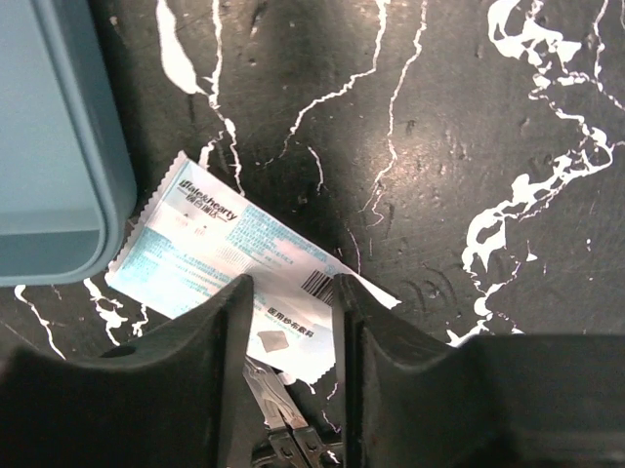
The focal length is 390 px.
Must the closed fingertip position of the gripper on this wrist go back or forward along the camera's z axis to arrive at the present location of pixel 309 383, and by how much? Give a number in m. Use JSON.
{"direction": "forward", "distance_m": 0.031}

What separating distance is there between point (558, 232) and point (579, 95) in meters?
0.051

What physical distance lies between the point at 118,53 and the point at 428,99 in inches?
3.79

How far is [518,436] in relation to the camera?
0.029m

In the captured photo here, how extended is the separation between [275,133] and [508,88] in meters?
0.076

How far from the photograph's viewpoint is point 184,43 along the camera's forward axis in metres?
0.113

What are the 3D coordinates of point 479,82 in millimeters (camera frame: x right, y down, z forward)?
(53, -49, 121)

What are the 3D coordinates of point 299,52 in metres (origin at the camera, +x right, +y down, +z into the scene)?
(-0.004, -0.056, 0.115)

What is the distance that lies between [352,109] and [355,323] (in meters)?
0.069

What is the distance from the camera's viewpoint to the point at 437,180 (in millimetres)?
136

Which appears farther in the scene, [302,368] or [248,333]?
[302,368]

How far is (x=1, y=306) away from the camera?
15.5cm

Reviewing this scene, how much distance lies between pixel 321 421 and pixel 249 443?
0.042m

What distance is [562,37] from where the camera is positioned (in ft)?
0.379

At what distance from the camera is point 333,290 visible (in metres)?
0.148

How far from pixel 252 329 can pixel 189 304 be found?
0.028 meters

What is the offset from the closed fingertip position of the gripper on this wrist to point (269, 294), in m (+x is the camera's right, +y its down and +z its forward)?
(-0.010, 0.007, 0.007)

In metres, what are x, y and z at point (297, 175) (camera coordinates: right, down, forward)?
(-0.005, -0.022, 0.133)

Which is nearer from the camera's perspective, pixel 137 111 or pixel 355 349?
pixel 355 349

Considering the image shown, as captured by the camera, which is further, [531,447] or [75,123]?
[75,123]

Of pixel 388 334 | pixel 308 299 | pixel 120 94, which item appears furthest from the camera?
pixel 308 299

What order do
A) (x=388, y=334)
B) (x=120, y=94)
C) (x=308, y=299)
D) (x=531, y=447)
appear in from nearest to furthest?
(x=531, y=447)
(x=388, y=334)
(x=120, y=94)
(x=308, y=299)

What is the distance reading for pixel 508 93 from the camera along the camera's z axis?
0.402ft

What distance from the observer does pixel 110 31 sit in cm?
11.1

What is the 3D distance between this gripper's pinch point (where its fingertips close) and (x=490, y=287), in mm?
82

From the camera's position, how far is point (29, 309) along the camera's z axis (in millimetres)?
157

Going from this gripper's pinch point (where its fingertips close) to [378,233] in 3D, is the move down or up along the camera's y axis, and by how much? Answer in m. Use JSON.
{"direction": "up", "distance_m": 0.018}
